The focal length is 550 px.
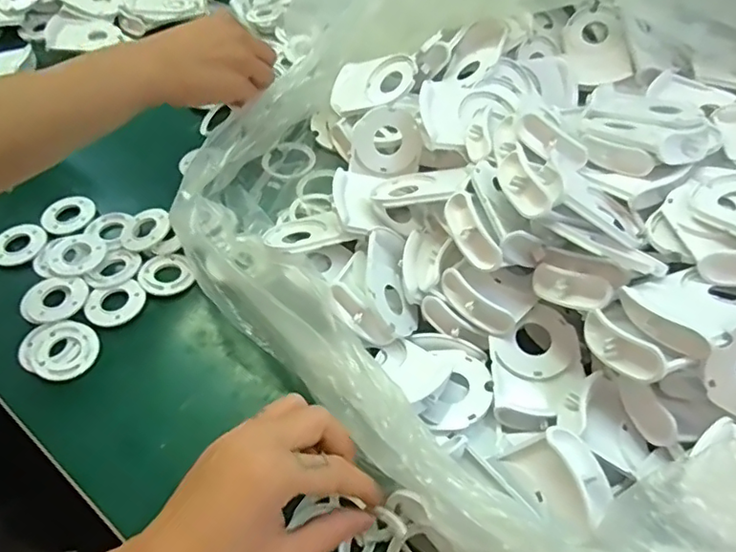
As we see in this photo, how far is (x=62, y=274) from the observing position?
43.8 centimetres

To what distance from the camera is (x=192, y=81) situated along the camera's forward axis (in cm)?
43.1

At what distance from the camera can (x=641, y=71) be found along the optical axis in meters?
0.485

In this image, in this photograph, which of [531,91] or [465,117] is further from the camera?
[531,91]

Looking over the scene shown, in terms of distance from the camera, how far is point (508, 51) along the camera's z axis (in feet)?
1.654

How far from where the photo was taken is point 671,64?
0.505 metres

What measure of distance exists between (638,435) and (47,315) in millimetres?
414

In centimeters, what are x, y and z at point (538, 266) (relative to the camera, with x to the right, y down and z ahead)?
(11.2, -0.6, 36.2)

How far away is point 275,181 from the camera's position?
51.7 cm

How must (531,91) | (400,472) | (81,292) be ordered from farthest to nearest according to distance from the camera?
(531,91), (81,292), (400,472)

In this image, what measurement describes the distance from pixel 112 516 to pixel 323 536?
146 mm

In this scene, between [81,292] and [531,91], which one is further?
[531,91]

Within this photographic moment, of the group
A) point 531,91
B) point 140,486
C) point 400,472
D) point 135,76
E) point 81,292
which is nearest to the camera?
point 400,472

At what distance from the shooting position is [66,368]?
39.1cm

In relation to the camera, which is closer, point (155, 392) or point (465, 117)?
point (155, 392)

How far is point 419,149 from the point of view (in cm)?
45.1

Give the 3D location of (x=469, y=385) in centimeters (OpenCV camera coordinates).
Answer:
(6.7, 7.2, 35.9)

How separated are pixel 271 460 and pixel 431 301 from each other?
165mm

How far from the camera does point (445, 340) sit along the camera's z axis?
0.381m

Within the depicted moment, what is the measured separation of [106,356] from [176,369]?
0.056 meters

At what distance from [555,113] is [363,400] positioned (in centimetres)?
30.5

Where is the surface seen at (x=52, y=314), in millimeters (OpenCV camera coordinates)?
(-239, 29, 416)

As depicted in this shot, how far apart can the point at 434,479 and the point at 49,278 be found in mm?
350
